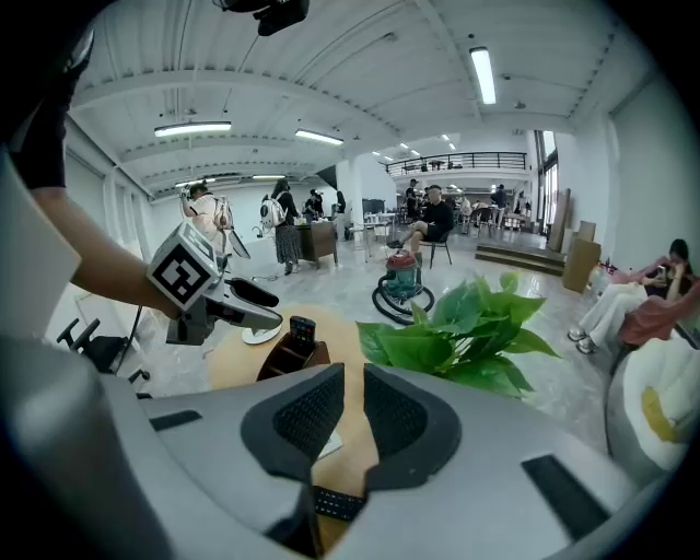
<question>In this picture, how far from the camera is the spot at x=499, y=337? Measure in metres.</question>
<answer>0.13m</answer>
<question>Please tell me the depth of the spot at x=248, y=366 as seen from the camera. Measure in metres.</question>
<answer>0.42m</answer>
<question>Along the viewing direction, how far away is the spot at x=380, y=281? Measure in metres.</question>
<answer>1.45m</answer>
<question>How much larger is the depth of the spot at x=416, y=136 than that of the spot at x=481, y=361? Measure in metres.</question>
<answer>2.83m</answer>
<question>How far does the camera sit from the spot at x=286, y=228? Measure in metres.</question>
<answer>2.46m</answer>
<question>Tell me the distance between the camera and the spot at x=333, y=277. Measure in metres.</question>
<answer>2.36m</answer>
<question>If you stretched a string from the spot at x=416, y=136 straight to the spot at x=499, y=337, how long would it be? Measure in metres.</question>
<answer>4.66m</answer>
